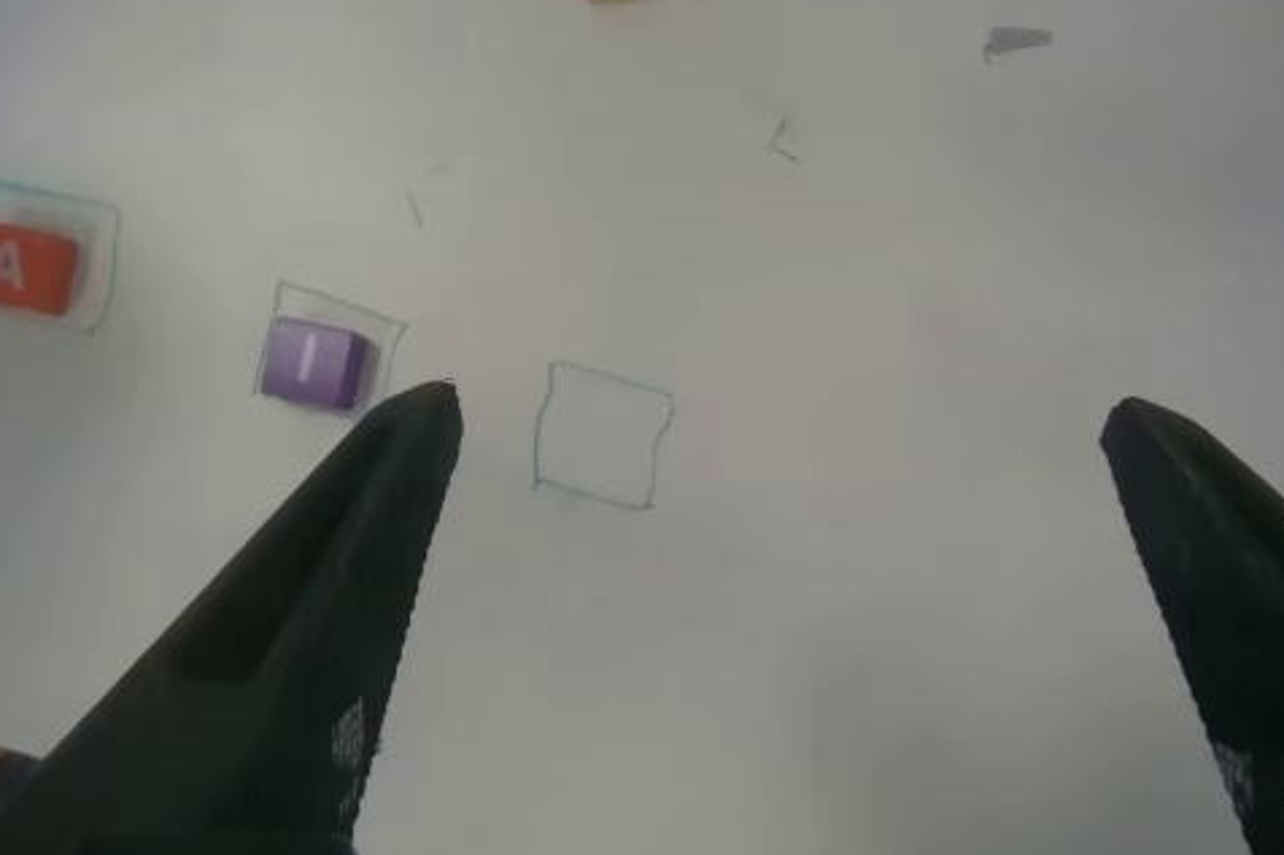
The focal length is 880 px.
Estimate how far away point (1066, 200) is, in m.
0.355
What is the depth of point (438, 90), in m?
0.344
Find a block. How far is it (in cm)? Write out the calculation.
Pixel: (22, 260)
Edge pixels: (11, 307), (26, 227)
Span in the image = √((26 − 11)² + (307 − 227)²) = 81 px
Real span ≈ 3.0 cm
Distance from the camera = focal length × real span / span in the image = 880 × 3.0 / 81 = 32.6 cm
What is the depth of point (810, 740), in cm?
34.4
